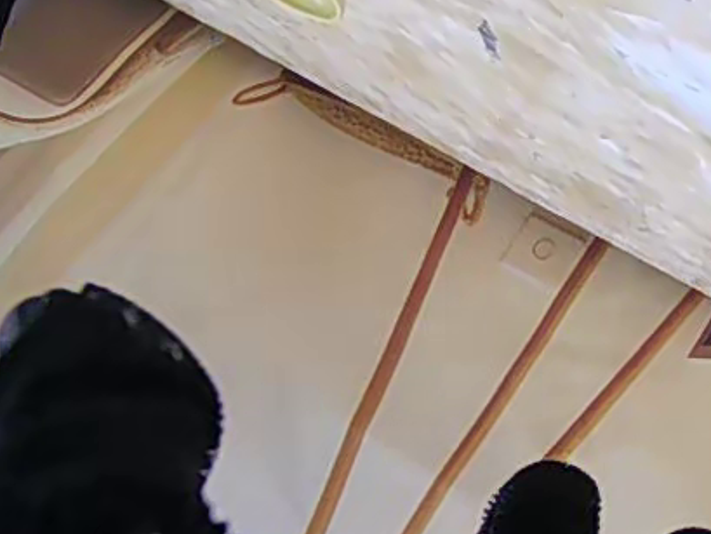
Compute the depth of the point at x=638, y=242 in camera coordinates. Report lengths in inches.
20.5 in.
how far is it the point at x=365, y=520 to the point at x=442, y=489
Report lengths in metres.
0.051 m.
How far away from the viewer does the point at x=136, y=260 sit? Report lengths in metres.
0.691 m.
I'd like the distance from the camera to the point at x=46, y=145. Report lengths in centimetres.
73.4 cm.
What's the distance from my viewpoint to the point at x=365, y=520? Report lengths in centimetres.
58.8 cm.
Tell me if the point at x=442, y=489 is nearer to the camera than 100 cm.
Yes.
